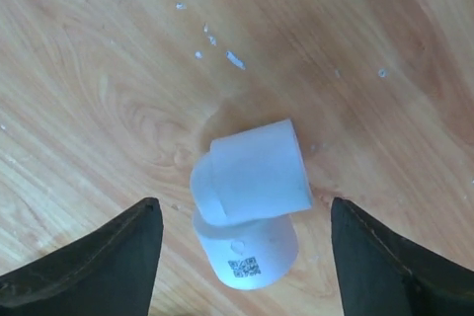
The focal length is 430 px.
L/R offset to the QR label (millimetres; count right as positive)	+6
